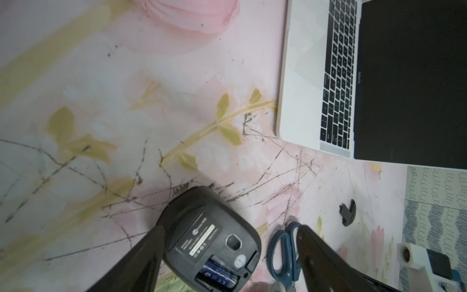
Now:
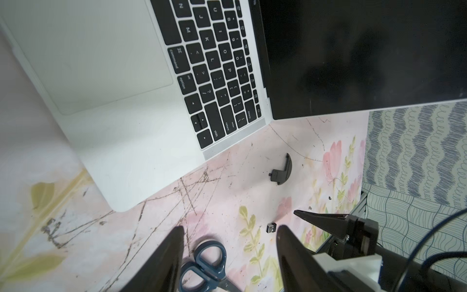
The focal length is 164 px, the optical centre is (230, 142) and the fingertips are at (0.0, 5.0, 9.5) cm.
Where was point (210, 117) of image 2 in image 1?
[328, 124]
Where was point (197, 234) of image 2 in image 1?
[292, 210]
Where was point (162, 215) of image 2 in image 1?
[284, 168]
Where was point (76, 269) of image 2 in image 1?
[240, 158]
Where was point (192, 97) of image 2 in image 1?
[325, 105]
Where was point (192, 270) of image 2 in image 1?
[280, 243]
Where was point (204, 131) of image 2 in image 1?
[324, 129]
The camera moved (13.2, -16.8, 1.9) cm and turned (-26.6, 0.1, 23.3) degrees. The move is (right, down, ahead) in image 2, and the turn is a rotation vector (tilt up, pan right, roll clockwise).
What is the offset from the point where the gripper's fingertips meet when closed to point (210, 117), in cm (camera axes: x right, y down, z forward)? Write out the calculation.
Same point in image 1: (328, 124)
Lens distortion: small
Without the rotation = (328, 124) rotated by (26.6, -0.1, -23.3) degrees = (316, -13)
Shift in y = -13 − 117 = -130 px
Pixels from centre = -13 − 142 = -155 px
Depth = (focal length × move down − pixels from centre × move ahead) / shift = (164 × (-16.8) − (-155) × 1.9) / (-130) = (-2755.2 − (-294.5)) / (-130) = -2460.7 / (-130) = 18.9 cm
Right of the camera ≈ -2.3 cm
Down from the camera ≈ -2.7 cm
From the fingertips = (right, down, depth) − fingertips = (-2.3, -2.7, 18.9) − (0.0, 5.0, 9.5) = (-2.3, -7.7, 9.4) cm
Between the fingers? no
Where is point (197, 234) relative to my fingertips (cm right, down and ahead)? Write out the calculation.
Same point in image 1: (292, 210)
Lens distortion: small
Without the rotation = (292, 210) rotated by (26.6, -0.1, -23.3) degrees = (295, 104)
Shift in y = 104 − 234 = -130 px
Pixels from centre = 104 − 142 = -38 px
Depth = (focal length × move down − pixels from centre × move ahead) / shift = (164 × (-16.8) − (-38) × 1.9) / (-130) = (-2755.2 − (-72.2)) / (-130) = -2683 / (-130) = 20.6 cm
Right of the camera ≈ -4.2 cm
Down from the camera ≈ 10.8 cm
From the fingertips = (right, down, depth) − fingertips = (-4.2, 10.8, 20.6) − (0.0, 5.0, 9.5) = (-4.2, 5.8, 11.1) cm
Between the fingers? no
